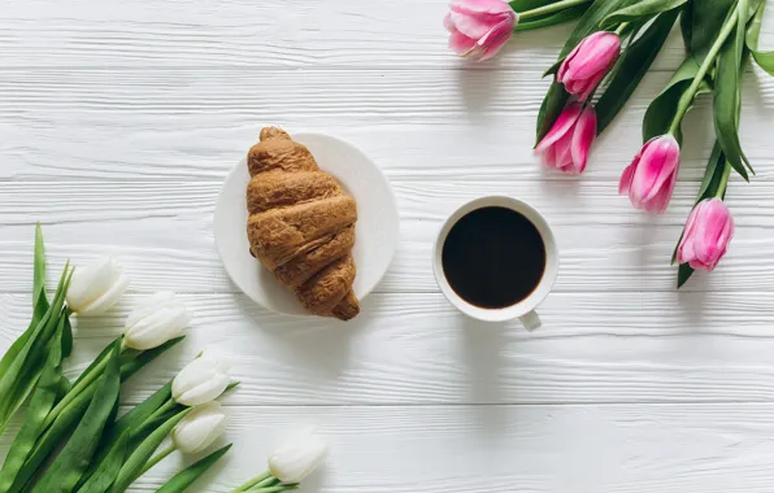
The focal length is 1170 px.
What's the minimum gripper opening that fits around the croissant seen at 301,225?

7.9 centimeters

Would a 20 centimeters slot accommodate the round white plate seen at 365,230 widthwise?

yes

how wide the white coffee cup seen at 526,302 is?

8.7 centimeters

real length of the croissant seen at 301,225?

14.4 centimeters

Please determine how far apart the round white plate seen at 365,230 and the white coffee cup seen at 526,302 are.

13.0 centimeters

